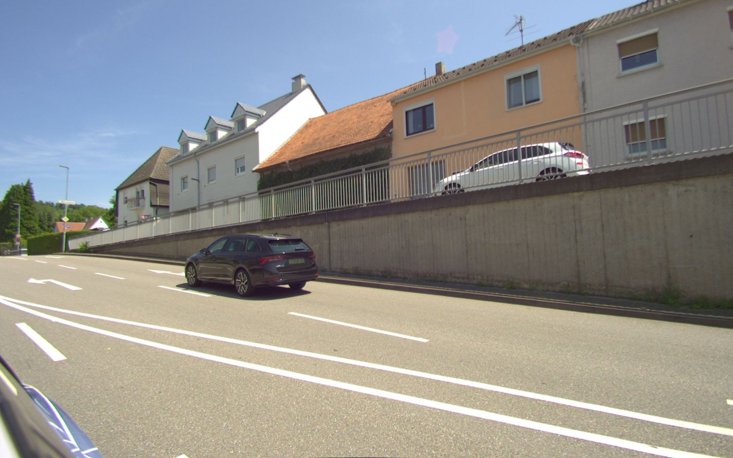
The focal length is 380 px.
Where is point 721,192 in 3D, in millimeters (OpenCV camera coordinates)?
(6290, -594, 6640)

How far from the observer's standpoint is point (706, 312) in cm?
629

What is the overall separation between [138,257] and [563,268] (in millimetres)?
24138

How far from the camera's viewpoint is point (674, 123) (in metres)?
12.7

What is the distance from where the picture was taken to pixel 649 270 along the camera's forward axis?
7.23m

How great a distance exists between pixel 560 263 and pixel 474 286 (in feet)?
6.55

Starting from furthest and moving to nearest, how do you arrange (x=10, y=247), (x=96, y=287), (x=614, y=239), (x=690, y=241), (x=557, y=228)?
(x=10, y=247) > (x=96, y=287) > (x=557, y=228) > (x=614, y=239) > (x=690, y=241)

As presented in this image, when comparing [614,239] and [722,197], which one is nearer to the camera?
[722,197]

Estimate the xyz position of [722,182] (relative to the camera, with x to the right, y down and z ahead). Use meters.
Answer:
(6.29, -0.77, 6.63)

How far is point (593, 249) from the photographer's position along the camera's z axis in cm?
787

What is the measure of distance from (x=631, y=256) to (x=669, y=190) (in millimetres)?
1351

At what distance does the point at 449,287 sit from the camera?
932 centimetres

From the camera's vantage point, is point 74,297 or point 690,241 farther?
point 74,297

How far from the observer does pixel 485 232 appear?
941 centimetres

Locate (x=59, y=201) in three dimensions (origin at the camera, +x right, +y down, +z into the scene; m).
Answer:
(-28.85, -2.41, 36.44)

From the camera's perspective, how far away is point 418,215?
1068 cm

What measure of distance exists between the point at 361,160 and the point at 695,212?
15.7 meters

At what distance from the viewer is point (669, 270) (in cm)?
705

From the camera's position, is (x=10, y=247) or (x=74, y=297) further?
(x=10, y=247)

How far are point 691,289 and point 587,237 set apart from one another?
185 centimetres

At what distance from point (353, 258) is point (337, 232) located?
113cm

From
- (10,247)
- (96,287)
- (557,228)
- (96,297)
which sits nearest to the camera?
(557,228)

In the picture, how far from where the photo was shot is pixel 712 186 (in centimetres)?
670
